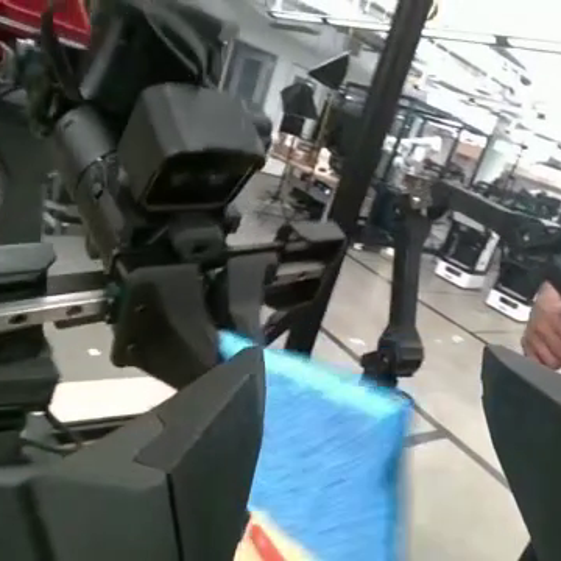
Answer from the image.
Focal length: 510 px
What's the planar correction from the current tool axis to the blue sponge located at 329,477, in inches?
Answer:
The gripper should go 0.4 in to the left and 2.3 in down.
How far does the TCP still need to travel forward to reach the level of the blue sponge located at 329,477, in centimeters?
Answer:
I'd say 3.5 cm.
